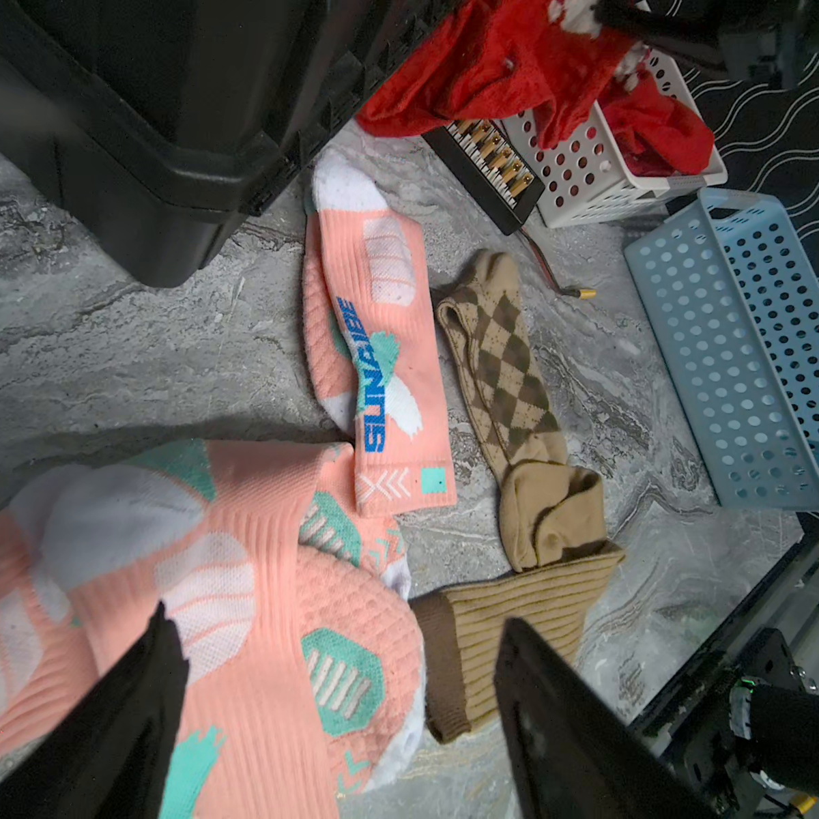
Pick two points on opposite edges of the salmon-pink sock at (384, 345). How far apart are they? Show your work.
Real span ≈ 19.6 cm
Edges: (361, 172), (407, 510)
Apparent span = √((407 − 361)² + (510 − 172)²) = 341 px
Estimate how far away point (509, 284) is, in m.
0.361
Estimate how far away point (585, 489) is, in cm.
33.9
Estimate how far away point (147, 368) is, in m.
0.237
